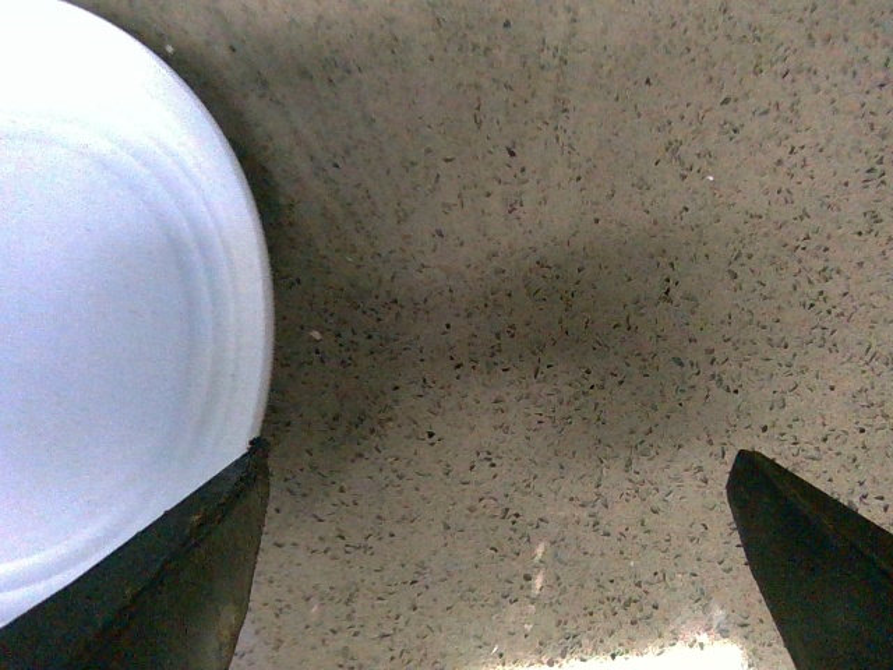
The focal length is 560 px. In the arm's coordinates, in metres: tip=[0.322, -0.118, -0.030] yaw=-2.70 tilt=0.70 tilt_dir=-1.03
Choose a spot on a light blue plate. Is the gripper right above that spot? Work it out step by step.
Light blue plate: pixel (112, 306)
Going straight down, the gripper lands at: (490, 455)
Error right in the image ≈ -0.120 m
Error up in the image ≈ 0.044 m
Image right, in the arm's axes = (cos(yaw), sin(yaw)) = (cos(-2.70), sin(-2.70)) = (-0.904, -0.427)
Image up, in the arm's axes = (-sin(yaw), cos(yaw)) = (0.427, -0.904)
Move = error right × image right + error up × image up = -0.120 × (-0.904, -0.427) + 0.044 × (0.427, -0.904) = (0.127, 0.011) m
Goal = tip + move = (0.322, -0.118) + (0.127, 0.011) = (0.449, -0.107) m
Distance to move = √(0.127² + 0.011²) = 0.127 m
Lined up (within 0.02 m)? 0.127 ≥ 0.02, so no
